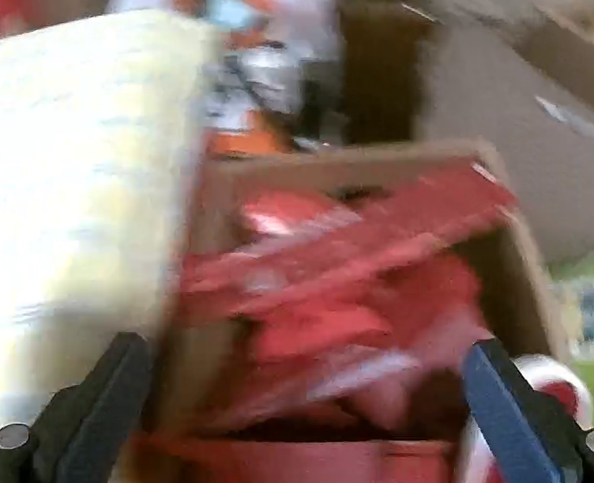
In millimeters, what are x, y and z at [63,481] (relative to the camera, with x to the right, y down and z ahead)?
(-39, 40, 67)

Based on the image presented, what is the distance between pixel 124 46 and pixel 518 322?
371mm

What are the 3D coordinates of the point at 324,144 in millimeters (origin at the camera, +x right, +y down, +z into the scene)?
(31, -113, 557)

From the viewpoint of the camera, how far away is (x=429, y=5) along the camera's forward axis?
0.419 m

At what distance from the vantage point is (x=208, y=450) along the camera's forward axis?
9.16 inches

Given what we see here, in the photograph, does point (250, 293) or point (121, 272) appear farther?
point (250, 293)

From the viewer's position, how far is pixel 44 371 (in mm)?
188

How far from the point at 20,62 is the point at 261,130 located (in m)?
0.321

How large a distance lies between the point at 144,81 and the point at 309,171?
0.533 ft

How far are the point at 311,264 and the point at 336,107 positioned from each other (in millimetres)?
259

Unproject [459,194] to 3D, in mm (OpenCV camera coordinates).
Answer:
(121, -34, 348)

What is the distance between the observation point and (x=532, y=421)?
7.8cm

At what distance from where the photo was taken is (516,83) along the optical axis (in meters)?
0.595

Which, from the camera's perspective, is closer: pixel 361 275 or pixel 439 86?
pixel 361 275

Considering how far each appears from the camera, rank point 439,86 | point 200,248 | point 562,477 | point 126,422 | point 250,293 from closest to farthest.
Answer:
point 562,477 → point 126,422 → point 250,293 → point 200,248 → point 439,86

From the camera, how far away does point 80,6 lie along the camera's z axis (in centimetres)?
73.0

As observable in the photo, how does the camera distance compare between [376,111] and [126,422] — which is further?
[376,111]

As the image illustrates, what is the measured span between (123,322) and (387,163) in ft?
0.862

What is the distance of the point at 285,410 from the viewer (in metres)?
0.250

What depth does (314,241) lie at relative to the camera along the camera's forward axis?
0.340m

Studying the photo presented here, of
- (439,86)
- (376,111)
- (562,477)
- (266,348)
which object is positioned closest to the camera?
(562,477)

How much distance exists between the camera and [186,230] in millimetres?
351

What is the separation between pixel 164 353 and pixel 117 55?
0.232m
